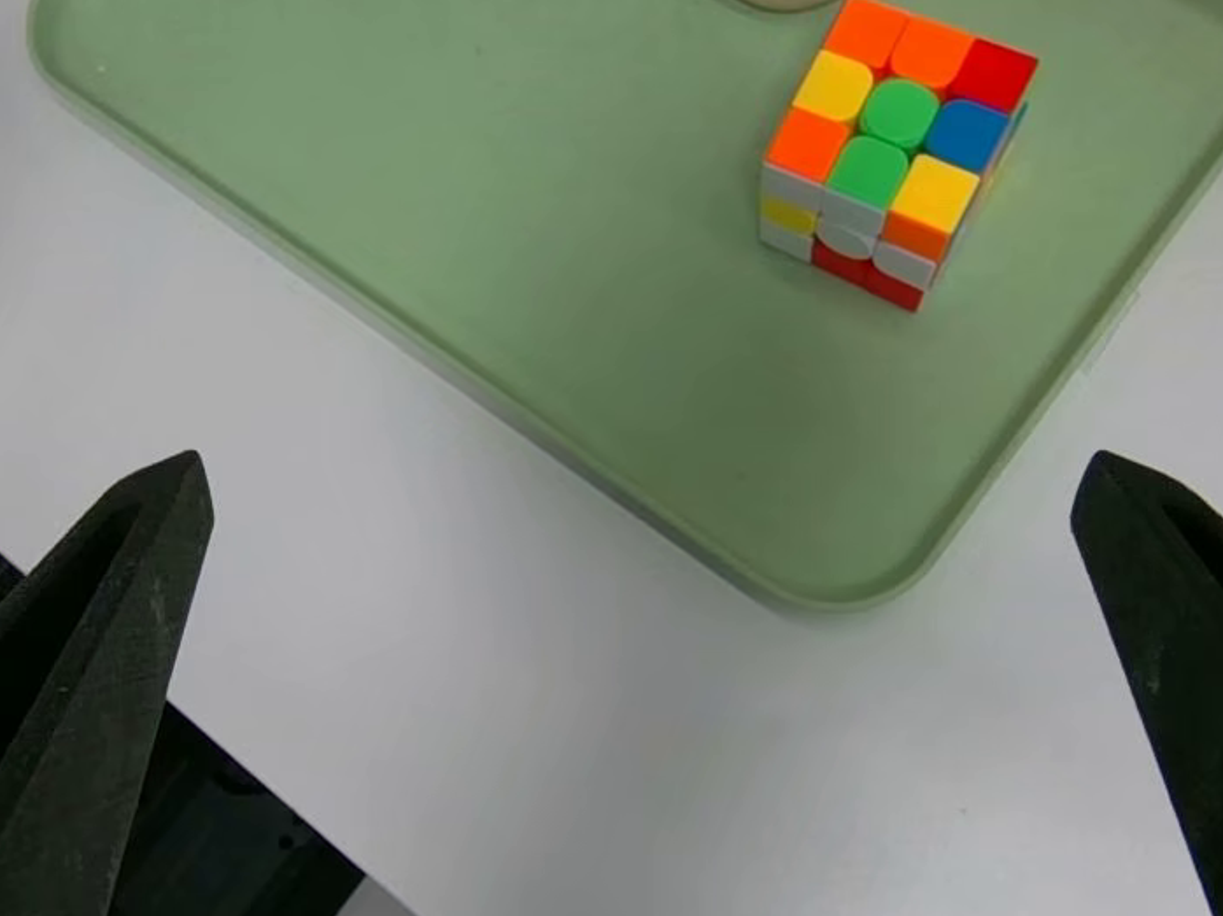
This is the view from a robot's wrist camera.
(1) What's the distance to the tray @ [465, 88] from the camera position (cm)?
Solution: 39.3 cm, roughly.
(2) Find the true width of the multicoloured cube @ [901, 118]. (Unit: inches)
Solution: Around 2.2 in, I'd say.
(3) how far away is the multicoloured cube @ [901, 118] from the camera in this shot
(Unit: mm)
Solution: 305 mm.
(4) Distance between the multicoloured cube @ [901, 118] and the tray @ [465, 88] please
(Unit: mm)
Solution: ~157 mm
